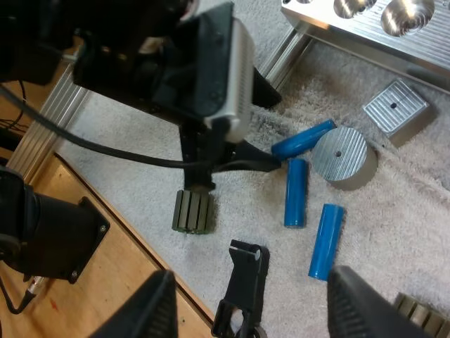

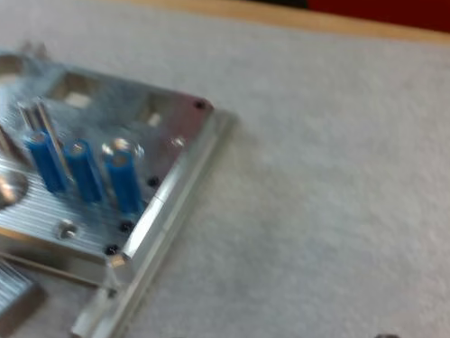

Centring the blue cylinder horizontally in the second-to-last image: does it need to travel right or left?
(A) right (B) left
B
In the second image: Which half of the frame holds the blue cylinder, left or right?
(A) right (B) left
B
